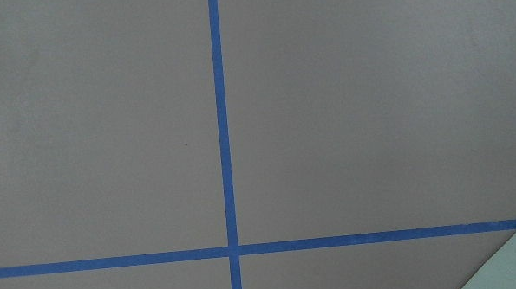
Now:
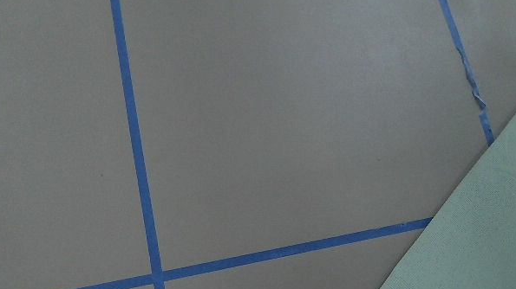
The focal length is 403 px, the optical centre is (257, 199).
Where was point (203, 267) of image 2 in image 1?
[279, 246]
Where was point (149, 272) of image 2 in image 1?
[225, 244]
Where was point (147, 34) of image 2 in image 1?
[240, 2]
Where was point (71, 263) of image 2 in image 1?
[152, 228]
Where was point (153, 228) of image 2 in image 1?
[233, 202]
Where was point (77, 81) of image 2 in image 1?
[168, 48]
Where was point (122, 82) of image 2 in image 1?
[212, 51]
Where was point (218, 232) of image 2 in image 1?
[297, 212]
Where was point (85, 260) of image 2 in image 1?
[165, 226]
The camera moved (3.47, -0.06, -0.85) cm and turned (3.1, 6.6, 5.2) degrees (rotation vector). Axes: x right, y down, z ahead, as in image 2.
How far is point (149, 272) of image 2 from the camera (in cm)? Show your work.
Same point in image 1: (225, 244)
Lens distortion: small
With the camera's turn undone = (225, 244) rotated by (-3.1, -6.6, -5.2) degrees = (183, 272)
Shift in x = 183 - 149 = 34 px
Pixels from centre = 183 - 257 = -74 px
Depth = (focal length * move right - pixels from centre * move ahead) / shift = (403 * 3.47 - (-74) * (-0.85)) / 34 = (1398.41 - 62.9) / 34 = 1335.51 / 34 = 39.3 cm
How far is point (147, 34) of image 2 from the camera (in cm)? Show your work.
Same point in image 1: (240, 2)
Lens distortion: small
With the camera's turn undone = (240, 2) rotated by (-3.1, -6.6, -5.2) degrees = (177, 30)
Shift in x = 177 - 147 = 30 px
Pixels from centre = 177 - 257 = -80 px
Depth = (focal length * move right - pixels from centre * move ahead) / shift = (403 * 3.47 - (-80) * (-0.85)) / 30 = (1398.41 - 68) / 30 = 1330.41 / 30 = 44.3 cm
